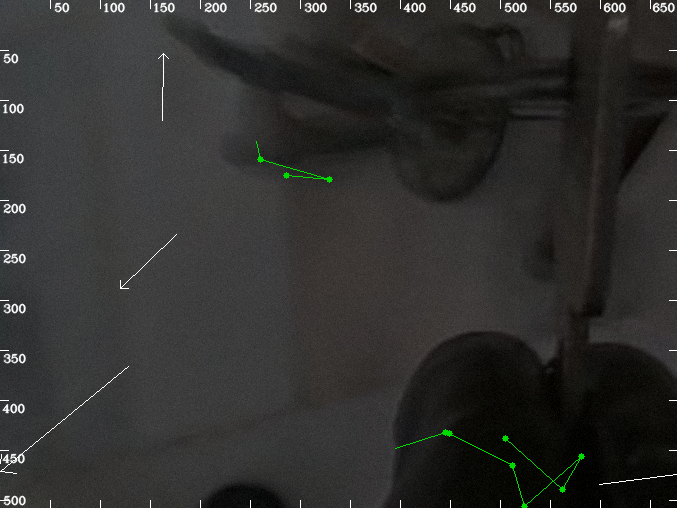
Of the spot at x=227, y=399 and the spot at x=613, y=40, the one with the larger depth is the spot at x=227, y=399.
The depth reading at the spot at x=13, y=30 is 70 cm.
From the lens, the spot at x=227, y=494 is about 65 cm away.
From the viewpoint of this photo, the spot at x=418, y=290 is 67 cm away.
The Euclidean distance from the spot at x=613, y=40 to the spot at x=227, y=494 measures 61 cm.
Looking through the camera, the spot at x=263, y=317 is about 67 cm away.
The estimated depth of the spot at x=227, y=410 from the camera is 67 cm.
